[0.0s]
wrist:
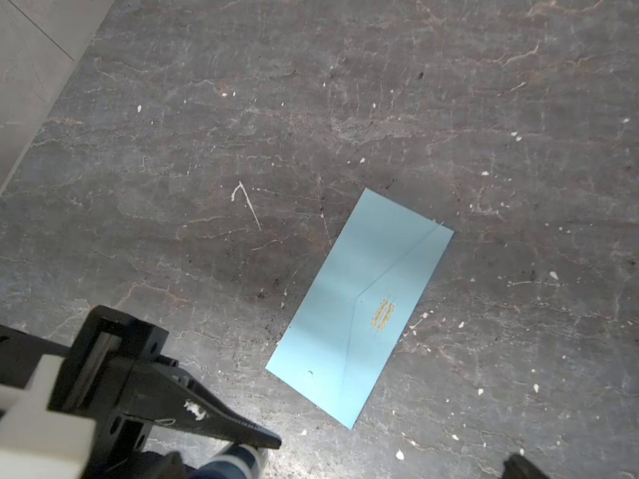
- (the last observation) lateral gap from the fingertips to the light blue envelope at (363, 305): right: 2.3cm
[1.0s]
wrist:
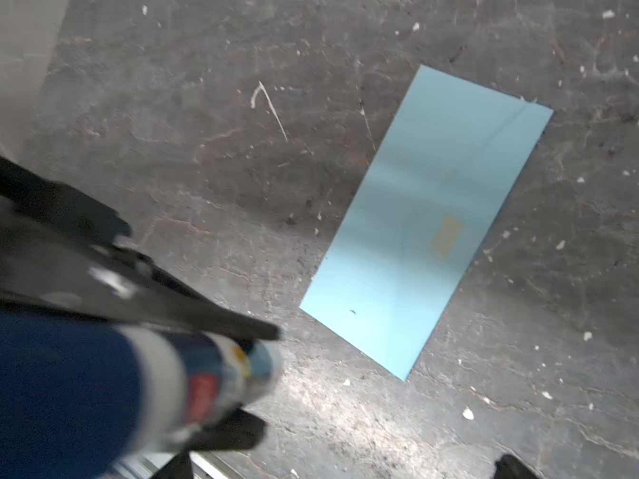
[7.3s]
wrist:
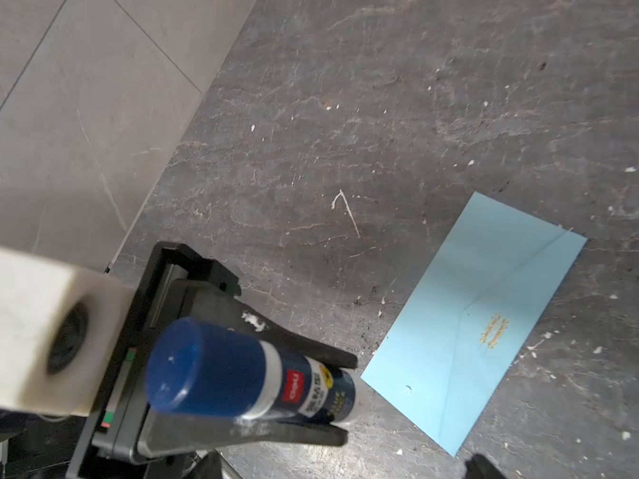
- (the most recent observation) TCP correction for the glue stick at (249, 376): left: 2.8cm; up: 2.2cm
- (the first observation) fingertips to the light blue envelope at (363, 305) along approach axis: 23.4cm
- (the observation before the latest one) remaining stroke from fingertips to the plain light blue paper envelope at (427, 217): 19.2cm
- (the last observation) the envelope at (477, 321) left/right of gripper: right
